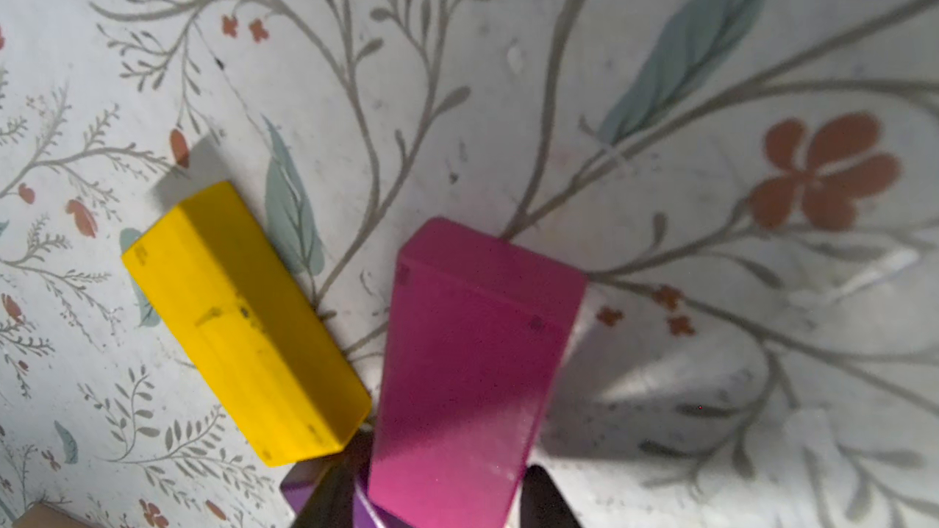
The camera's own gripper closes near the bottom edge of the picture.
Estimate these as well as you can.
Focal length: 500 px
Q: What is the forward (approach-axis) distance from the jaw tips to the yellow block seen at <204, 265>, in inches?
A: 0.9 inches
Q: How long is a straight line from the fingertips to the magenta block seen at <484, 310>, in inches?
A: 1.7 inches
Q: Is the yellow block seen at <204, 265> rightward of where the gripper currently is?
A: no
